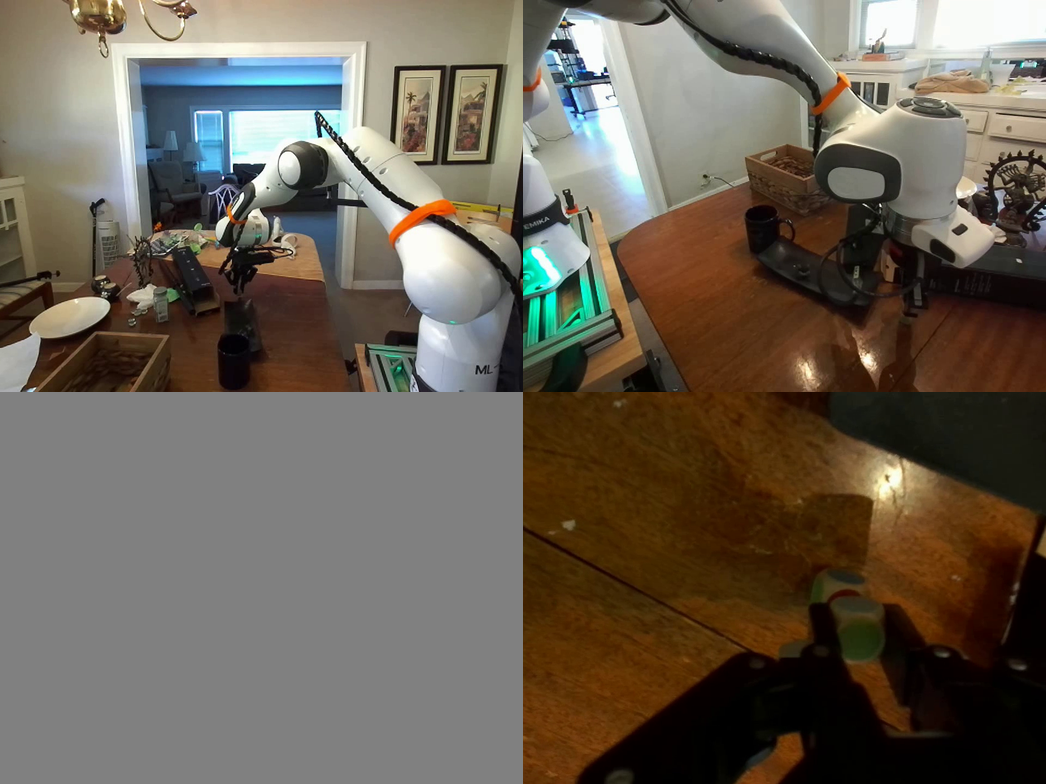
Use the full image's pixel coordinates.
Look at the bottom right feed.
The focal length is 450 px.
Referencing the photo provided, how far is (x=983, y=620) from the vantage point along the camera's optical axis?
0.21m

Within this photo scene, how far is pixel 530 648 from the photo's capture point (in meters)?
0.19

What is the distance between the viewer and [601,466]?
0.532ft

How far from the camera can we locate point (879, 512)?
18.3 cm

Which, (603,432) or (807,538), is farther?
(807,538)

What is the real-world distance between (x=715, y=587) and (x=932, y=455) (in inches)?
3.85

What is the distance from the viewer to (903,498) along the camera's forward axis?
0.18 meters

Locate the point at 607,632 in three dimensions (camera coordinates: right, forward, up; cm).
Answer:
(-7.6, 19.1, -1.9)

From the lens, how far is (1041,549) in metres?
0.20

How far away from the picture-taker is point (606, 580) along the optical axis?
181 millimetres

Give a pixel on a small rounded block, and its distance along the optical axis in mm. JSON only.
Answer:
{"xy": [861, 640], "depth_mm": 154}

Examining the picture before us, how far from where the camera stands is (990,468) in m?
0.15

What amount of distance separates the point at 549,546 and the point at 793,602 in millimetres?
101

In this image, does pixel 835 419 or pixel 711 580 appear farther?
pixel 711 580

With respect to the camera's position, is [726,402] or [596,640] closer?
[726,402]

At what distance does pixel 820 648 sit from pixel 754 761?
0.04 meters

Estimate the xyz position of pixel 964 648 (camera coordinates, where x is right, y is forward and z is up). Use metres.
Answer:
(0.086, 0.217, -0.029)

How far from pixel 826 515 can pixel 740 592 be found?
0.05 metres
